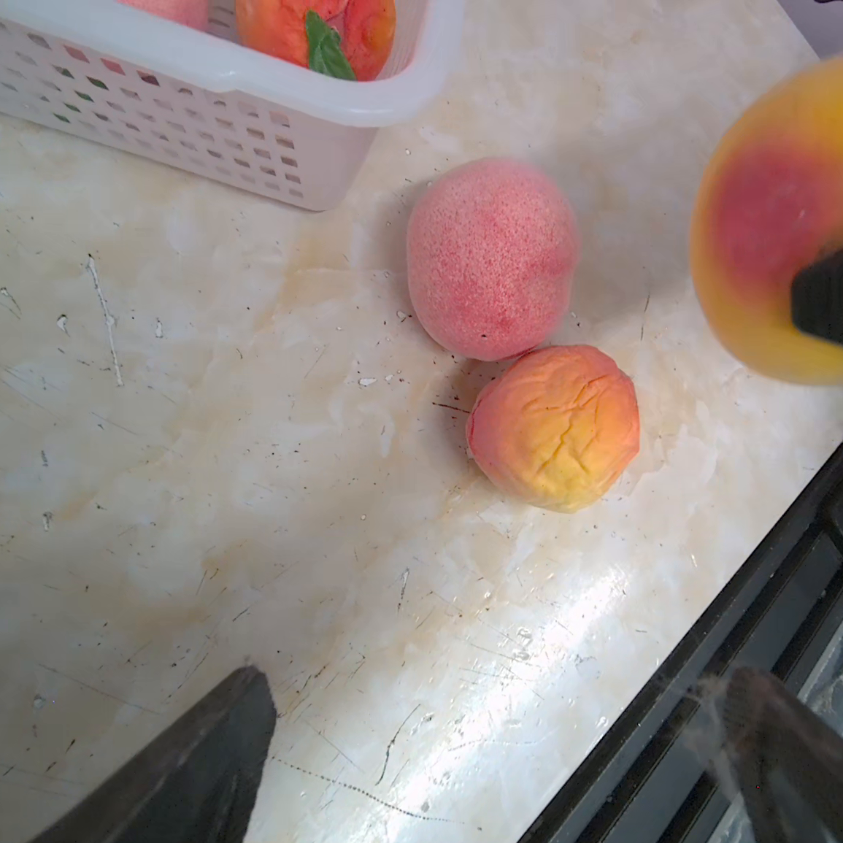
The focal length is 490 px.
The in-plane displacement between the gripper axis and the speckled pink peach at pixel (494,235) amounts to 0.00 m right and 0.06 m up.
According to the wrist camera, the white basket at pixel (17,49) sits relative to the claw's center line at 0.12 m up.
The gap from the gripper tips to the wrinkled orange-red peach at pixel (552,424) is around 0.11 m.
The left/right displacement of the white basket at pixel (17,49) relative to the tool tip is 0.16 m left.
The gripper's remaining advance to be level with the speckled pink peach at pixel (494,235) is 0.14 m.
